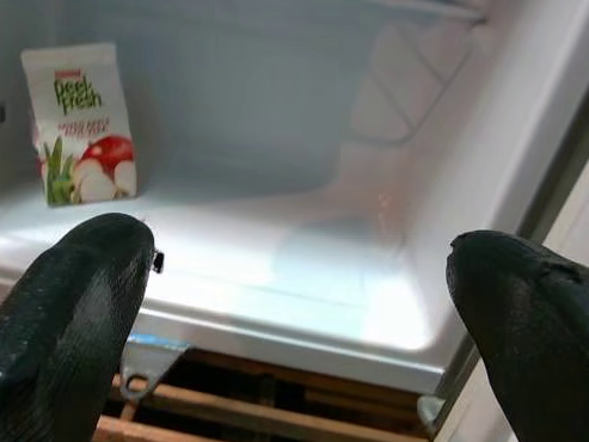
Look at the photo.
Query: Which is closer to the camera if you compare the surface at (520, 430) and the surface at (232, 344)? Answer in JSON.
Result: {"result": "surface at (520, 430)"}
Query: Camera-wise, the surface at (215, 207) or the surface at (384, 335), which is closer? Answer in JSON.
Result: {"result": "surface at (384, 335)"}
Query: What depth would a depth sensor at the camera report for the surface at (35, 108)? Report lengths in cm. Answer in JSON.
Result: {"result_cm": 33.2}
